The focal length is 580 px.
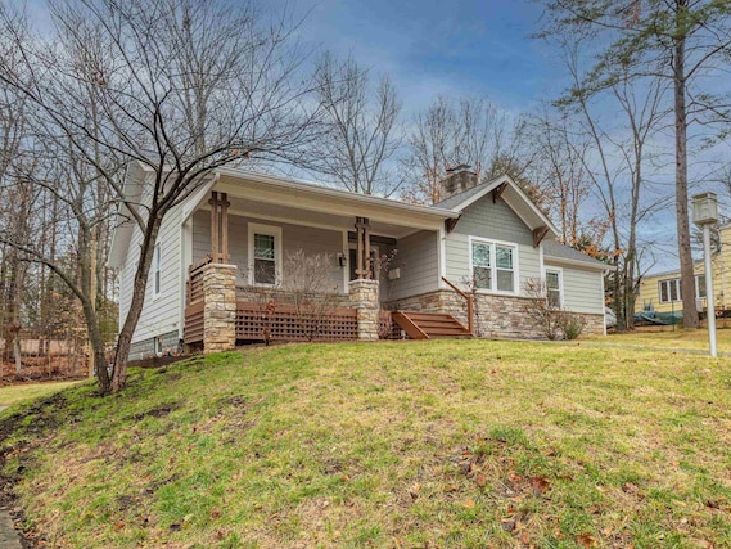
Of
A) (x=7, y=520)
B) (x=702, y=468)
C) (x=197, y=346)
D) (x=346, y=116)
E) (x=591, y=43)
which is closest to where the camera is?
(x=702, y=468)

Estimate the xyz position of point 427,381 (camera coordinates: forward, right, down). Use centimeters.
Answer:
(646, 68, 119)

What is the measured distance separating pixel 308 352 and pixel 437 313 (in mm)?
6042

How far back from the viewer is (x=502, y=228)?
16.0 meters

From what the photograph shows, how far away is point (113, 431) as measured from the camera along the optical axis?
6.39m

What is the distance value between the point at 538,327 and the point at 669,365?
9.38m

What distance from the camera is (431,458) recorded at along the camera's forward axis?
428 cm

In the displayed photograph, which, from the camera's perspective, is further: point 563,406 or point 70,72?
point 70,72

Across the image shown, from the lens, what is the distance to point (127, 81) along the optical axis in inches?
313

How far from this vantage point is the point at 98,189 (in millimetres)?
18921

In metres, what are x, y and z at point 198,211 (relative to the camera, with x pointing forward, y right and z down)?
(12.10, -3.51, -1.32)

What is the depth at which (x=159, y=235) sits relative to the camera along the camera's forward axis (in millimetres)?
14240

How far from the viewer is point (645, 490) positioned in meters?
3.63

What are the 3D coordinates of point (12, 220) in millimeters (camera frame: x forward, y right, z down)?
(12359, -7607, -1161)

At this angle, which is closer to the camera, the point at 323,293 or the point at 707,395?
the point at 707,395

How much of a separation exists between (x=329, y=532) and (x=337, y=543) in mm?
127

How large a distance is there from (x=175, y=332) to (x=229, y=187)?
3.57 metres

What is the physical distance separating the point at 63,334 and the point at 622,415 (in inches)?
836

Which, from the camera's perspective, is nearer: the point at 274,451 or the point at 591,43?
the point at 274,451

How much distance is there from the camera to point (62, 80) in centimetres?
791

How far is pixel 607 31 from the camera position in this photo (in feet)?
60.9

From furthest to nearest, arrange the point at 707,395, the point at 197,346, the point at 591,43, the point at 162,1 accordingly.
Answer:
the point at 591,43
the point at 197,346
the point at 162,1
the point at 707,395

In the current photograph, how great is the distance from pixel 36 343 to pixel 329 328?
16.9 m
